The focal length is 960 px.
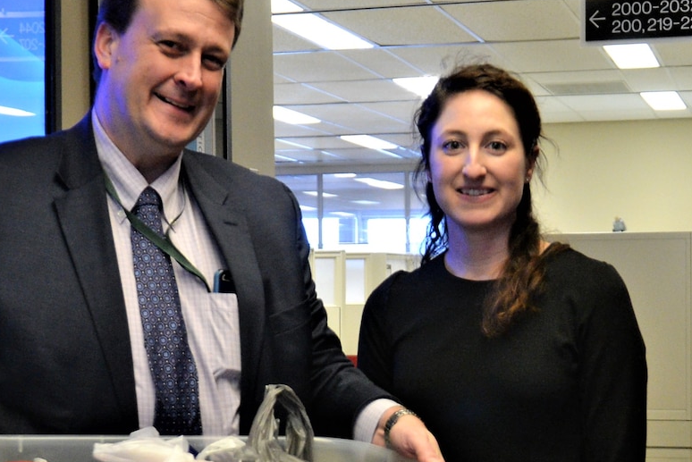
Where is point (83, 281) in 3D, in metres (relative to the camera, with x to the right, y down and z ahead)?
(-0.29, 0.05, 1.05)

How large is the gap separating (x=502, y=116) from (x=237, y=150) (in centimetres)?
184

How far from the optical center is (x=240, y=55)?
3271mm

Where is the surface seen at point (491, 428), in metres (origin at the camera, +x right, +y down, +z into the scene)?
(0.21, 0.29, 1.39)

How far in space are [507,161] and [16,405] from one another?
817 mm

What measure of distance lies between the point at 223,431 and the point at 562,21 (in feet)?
19.7

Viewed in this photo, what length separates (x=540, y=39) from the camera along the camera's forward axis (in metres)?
7.25

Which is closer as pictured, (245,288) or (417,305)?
(245,288)

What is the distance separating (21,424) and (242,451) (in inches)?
12.2

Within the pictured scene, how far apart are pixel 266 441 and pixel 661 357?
2.48 metres

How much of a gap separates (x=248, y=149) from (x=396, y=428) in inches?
94.2

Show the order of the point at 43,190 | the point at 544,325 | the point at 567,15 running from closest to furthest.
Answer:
the point at 43,190 < the point at 544,325 < the point at 567,15

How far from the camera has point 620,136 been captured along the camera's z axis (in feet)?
38.0

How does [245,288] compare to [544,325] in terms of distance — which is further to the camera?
[544,325]

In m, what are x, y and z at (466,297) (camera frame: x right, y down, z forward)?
(0.19, 0.10, 1.51)

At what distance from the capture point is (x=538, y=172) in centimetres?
167

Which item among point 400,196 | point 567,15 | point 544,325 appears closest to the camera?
point 544,325

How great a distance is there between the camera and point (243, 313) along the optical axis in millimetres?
1136

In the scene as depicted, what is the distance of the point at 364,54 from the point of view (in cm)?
764

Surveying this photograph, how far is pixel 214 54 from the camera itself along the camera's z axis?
45.7 inches

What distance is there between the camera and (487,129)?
149 centimetres

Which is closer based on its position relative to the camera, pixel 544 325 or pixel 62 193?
pixel 62 193

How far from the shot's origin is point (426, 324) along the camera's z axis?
1501mm
